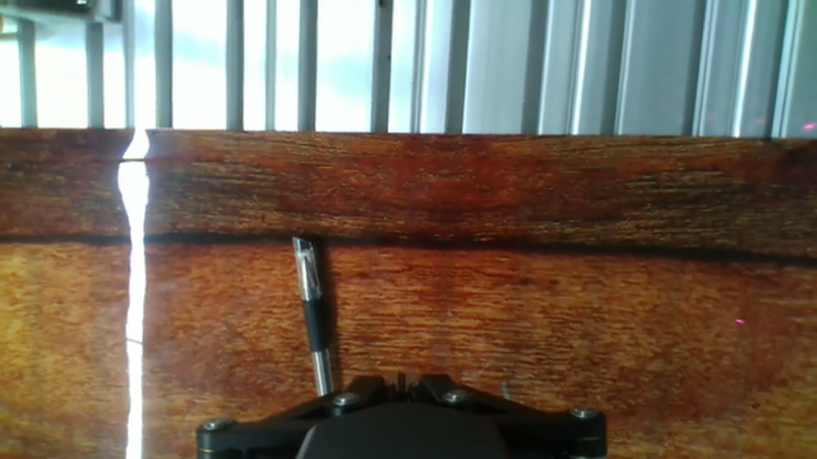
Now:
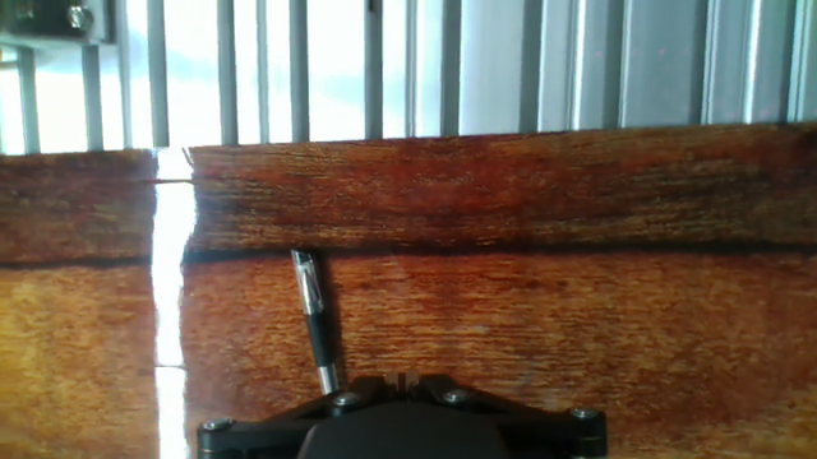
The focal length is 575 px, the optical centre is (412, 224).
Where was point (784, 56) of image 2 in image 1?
[774, 77]
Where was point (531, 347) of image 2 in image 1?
[520, 341]
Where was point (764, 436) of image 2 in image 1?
[728, 433]
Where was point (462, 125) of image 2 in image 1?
[466, 123]
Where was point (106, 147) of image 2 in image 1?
[107, 125]
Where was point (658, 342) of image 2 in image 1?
[639, 341]
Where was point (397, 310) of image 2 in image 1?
[393, 300]
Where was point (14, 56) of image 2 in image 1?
[15, 28]
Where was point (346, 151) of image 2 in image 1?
[351, 142]
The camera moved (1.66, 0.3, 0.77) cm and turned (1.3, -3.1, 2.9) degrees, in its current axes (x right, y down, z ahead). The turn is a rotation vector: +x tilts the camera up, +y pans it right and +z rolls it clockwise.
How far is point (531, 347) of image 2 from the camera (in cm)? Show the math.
Same point in image 1: (520, 341)
Lens distortion: small
With the camera's turn undone = (520, 341) rotated by (-1.3, 3.1, -2.9) degrees = (559, 350)
Parallax in x = 559 - 531 = 28 px
Pixels from centre = 559 - 412 = 147 px
Depth = (focal length * move right - pixels from centre * move ahead) / parallax = (575 * 1.66 - 147 * 0.77) / 28 = (954.5 - 113.19) / 28 = 841.31 / 28 = 30.0 cm
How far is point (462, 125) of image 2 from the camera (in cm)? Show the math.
Same point in image 1: (466, 123)
Lens distortion: small
With the camera's turn undone = (466, 123) rotated by (-1.3, 3.1, -2.9) degrees = (492, 132)
Parallax in x = 492 - 462 = 30 px
Pixels from centre = 492 - 412 = 80 px
Depth = (focal length * move right - pixels from centre * move ahead) / parallax = (575 * 1.66 - 80 * 0.77) / 30 = (954.5 - 61.6) / 30 = 892.9 / 30 = 29.8 cm
